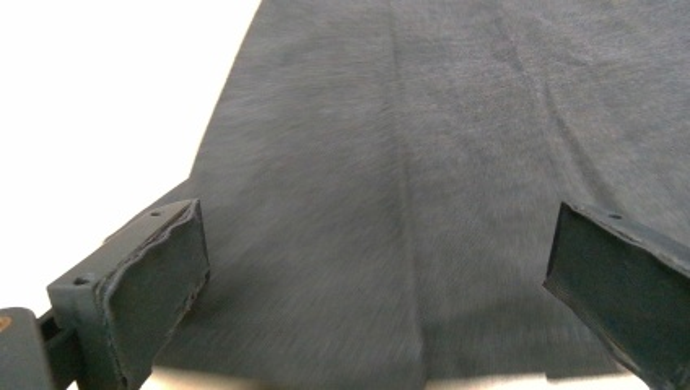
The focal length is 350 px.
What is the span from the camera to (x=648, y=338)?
0.07m

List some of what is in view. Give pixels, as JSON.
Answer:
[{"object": "skirt fabric", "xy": [391, 186]}]

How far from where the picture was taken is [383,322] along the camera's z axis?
138 millimetres

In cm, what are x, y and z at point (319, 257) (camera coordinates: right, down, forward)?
(-1.1, 2.6, 14.9)

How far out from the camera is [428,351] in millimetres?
134

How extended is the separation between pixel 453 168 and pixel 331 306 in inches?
3.45

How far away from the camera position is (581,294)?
3.31 inches

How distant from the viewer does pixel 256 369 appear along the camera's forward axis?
0.13 m

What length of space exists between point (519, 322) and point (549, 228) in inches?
1.85

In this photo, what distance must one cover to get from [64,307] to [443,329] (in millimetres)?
122

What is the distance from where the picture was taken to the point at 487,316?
5.56 inches

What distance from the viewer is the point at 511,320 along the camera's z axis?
14.0 centimetres

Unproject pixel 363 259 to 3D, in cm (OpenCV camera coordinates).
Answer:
(0.8, 2.7, 15.0)

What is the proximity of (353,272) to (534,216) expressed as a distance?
0.09 meters

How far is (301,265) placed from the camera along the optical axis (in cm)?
14.7
